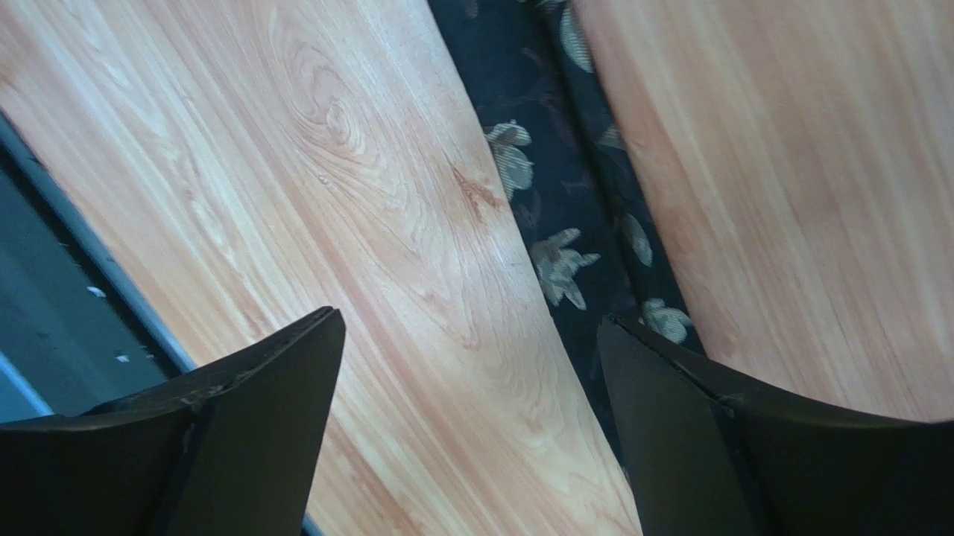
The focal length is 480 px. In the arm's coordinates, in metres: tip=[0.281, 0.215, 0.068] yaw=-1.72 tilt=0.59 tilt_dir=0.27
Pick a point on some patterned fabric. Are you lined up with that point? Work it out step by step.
Patterned fabric: at (515, 42)
Where the gripper would land: (503, 266)
Offset right in the image ≈ 0.005 m
Offset up in the image ≈ 0.083 m
Image right, in the arm's axes = (cos(yaw), sin(yaw)) = (cos(-1.72), sin(-1.72)) = (-0.149, -0.989)
Image up, in the arm's axes = (-sin(yaw), cos(yaw)) = (0.989, -0.149)
Move = offset right · image right + offset up · image up = 0.005 · (-0.149, -0.989) + 0.083 · (0.989, -0.149) = (0.081, -0.017) m
Goal = tip + move = (0.281, 0.215) + (0.081, -0.017) = (0.362, 0.198) m
Length of the move = √(0.081² + (-0.017)²) = 0.083 m
Lined up (within 0.02 m)? 0.083 ≥ 0.02, so no
